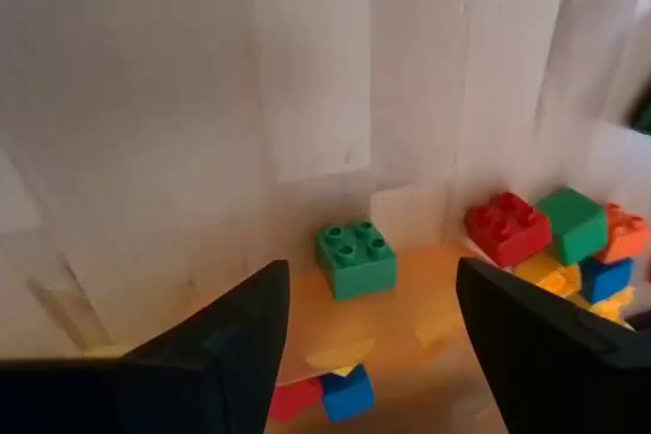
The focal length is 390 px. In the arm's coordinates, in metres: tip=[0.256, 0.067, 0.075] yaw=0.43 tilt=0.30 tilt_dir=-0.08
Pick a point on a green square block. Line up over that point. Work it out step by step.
Green square block: pixel (355, 256)
Spot straight below the gripper: (308, 170)
Gap right in the image ≈ 0.017 m
Gap up in the image ≈ -0.035 m
Image right, in the arm's axes = (cos(yaw), sin(yaw)) = (cos(0.43), sin(0.43)) = (0.909, 0.417)
Image up, in the arm's axes = (-sin(yaw), cos(yaw)) = (-0.417, 0.909)
Move = gap right × image right + gap up × image up = 0.017 × (0.909, 0.417) + (-0.035) × (-0.417, 0.909) = (0.030, -0.025) m
Target = tip + move = (0.256, 0.067) + (0.030, -0.025) = (0.286, 0.042) m
Distance to move = √(0.030² + (-0.025)²) = 0.039 m
Already lined up (within 0.02 m)? 0.039 ≥ 0.02, so no
